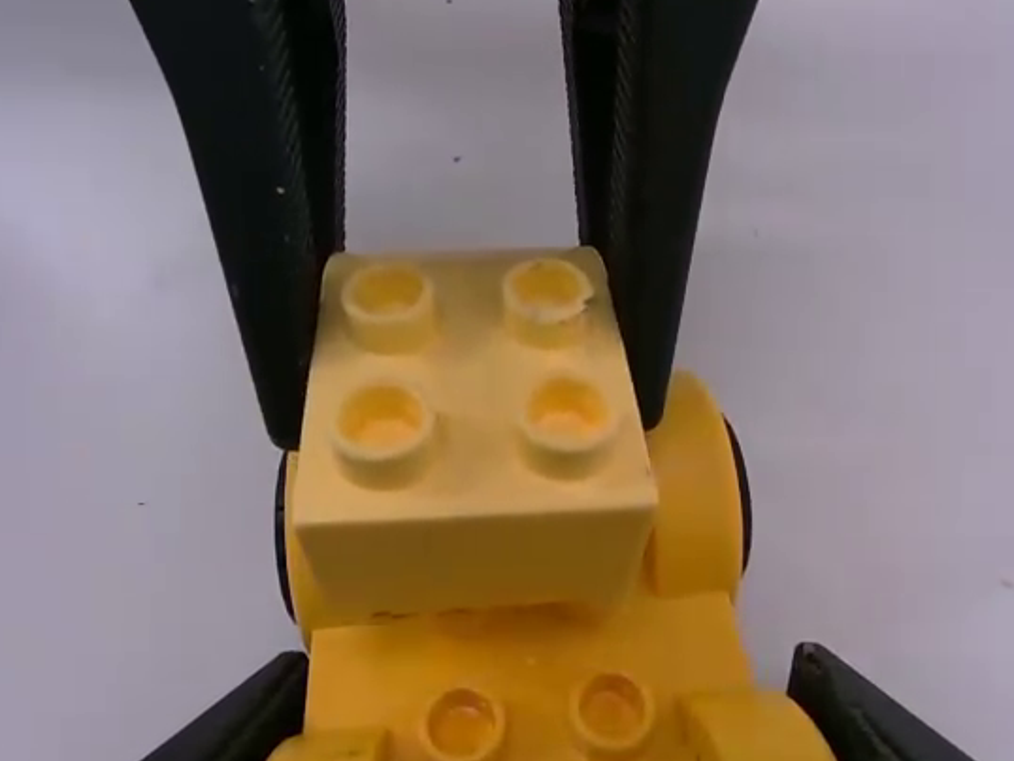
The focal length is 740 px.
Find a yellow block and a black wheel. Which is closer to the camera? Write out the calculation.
Yellow block: at (474, 473), depth ~ 6.9 cm
Black wheel: at (741, 469), depth ~ 9.9 cm
Comparison: 6.9 < 9.9
Closer: yellow block
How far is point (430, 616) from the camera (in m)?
0.088
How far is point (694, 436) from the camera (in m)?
0.092
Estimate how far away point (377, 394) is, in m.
0.072
